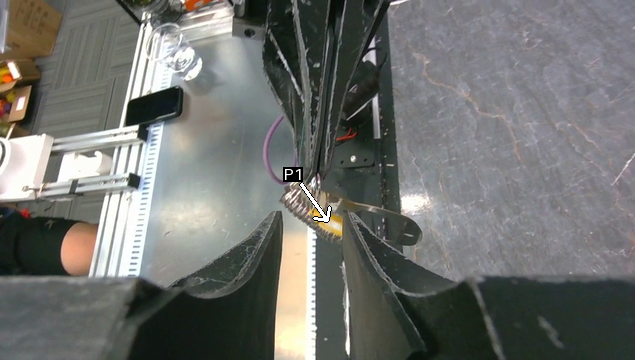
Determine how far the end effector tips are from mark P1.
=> That's about 3.0 cm.
